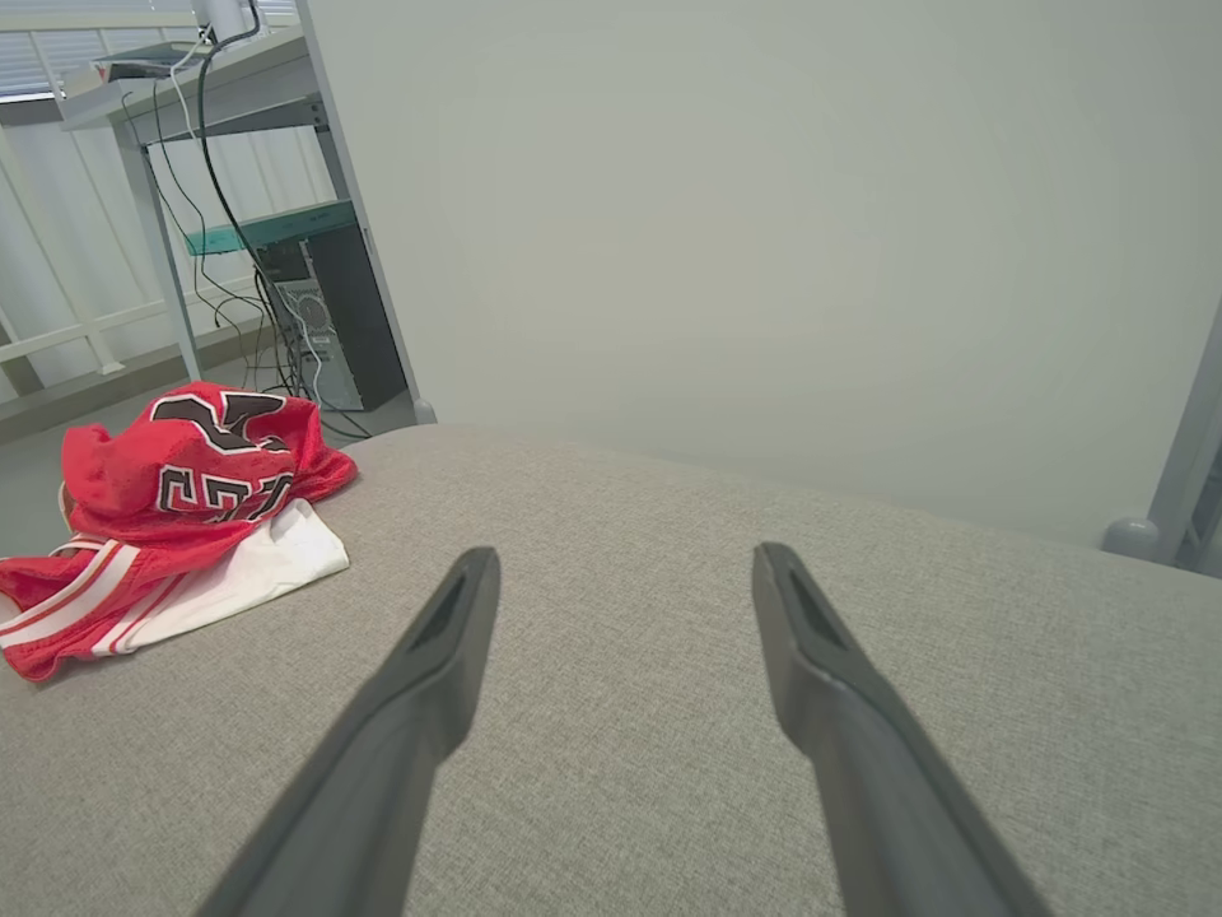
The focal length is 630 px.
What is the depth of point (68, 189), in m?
2.194
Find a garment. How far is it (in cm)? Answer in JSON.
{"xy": [180, 488], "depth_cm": 37.9}
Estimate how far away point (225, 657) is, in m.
0.329
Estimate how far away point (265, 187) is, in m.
2.644
